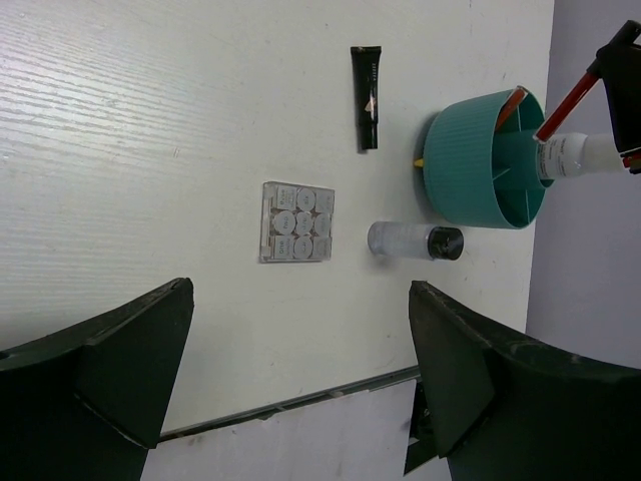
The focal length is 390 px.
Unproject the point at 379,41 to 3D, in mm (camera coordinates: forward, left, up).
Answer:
(399, -67, 207)

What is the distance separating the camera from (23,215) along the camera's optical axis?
22.1 centimetres

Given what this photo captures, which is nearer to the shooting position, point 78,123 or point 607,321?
point 78,123

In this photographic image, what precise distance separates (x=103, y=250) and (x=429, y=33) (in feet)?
1.366

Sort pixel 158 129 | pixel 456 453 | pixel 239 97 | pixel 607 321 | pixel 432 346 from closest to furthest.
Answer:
pixel 456 453
pixel 432 346
pixel 158 129
pixel 239 97
pixel 607 321

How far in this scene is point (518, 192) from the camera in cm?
43.6

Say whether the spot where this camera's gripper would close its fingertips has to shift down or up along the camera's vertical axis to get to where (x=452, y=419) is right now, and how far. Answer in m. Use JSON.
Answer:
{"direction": "down", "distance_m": 0.029}

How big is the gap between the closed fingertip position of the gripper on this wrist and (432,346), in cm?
5.3

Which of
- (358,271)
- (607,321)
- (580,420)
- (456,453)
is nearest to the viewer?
(580,420)

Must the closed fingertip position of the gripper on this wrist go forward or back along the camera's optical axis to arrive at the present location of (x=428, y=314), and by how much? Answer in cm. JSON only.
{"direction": "back", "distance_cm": 2.6}

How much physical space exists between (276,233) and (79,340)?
243 millimetres

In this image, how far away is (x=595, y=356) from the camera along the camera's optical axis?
0.667 m

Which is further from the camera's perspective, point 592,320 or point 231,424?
point 592,320

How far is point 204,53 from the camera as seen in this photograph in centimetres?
28.2

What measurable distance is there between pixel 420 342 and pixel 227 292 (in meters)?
0.204

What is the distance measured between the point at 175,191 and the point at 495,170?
31.9cm

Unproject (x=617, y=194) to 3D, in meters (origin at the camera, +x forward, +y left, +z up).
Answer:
(0.645, -0.505, 0.082)

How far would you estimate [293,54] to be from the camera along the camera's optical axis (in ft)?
1.089

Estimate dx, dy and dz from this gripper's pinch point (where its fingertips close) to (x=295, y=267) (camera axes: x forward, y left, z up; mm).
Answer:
(201, 10, -4)

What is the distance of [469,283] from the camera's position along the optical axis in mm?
553

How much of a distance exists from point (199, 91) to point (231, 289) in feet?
0.489

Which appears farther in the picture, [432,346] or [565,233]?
[565,233]

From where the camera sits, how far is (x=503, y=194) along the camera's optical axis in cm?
44.7

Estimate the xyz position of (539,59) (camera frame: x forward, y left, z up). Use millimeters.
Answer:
(654, -381, 310)

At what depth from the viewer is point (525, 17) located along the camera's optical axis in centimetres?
60.8

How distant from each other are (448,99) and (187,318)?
452 millimetres

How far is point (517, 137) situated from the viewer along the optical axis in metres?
0.401
